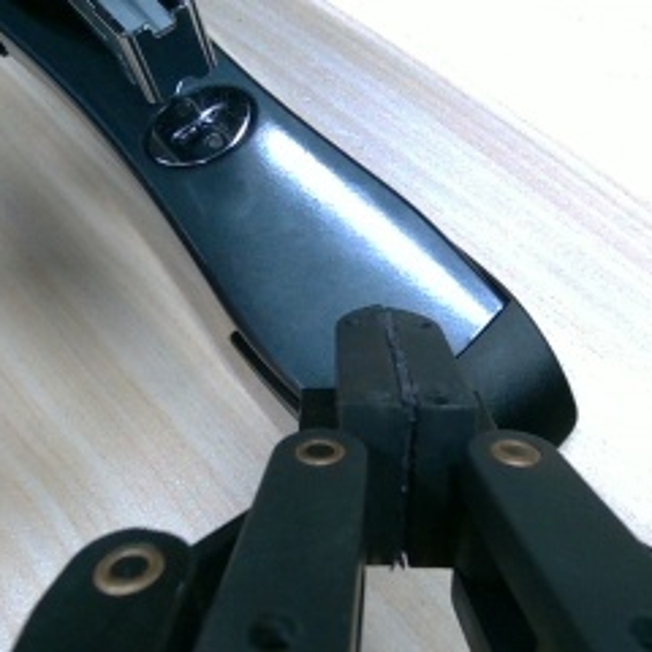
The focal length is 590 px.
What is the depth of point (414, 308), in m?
0.111
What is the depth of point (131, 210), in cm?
15.6
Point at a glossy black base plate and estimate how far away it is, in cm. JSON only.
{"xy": [327, 245], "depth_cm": 12.6}
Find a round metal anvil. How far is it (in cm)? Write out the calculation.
Location: (202, 129)
Edges: (153, 126), (248, 126)
Span in pixels = 248 − 153 = 95 px
Physical span ≈ 2.4 cm
Depth = focal length × physical span ÷ span in pixels = 590 × 2.4 ÷ 95 = 14.9 cm
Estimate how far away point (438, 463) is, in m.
0.075
